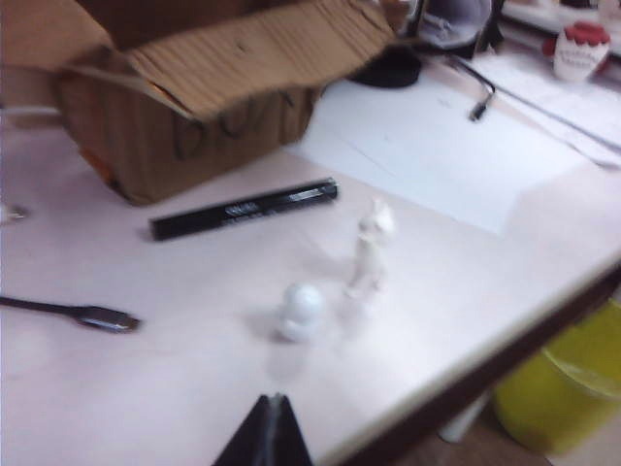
If you measured straight from the black pen at [245, 208] to the spot at [570, 270] with a ruler, what would you get in centimetres?
Answer:
23.4 cm
Tell me how far into the scene the spot at [242, 129] sits, measured from the camera. I need it in centimetres.
Answer:
34.5 cm
At what distance from the camera does the black pen at [245, 208] appear in centimetres?
Answer:
31.2 cm
From this vantage point, how far off is the spot at [414, 407] in centimetres?
Answer:
23.5 cm
What's the difference between how far the spot at [465, 173] is and how far the spot at [570, 270] is from the camera in centimetres?
Answer:
8.8 cm
Which one's further back, the spot at [217, 242] or the spot at [441, 163]?
Answer:
the spot at [441, 163]
